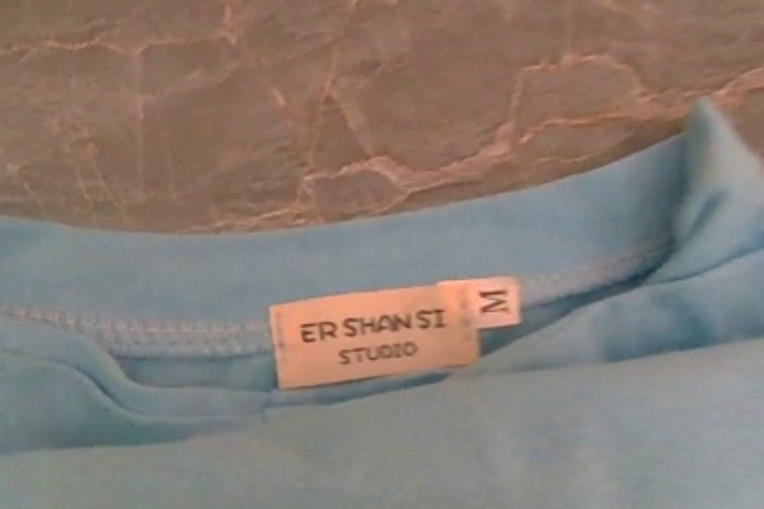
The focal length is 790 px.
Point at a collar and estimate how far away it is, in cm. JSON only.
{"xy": [341, 271], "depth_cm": 15.4}
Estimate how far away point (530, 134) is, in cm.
16.4
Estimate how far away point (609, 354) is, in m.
0.15
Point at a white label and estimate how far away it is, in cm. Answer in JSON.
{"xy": [371, 337], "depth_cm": 15.3}
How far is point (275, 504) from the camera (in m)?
0.11
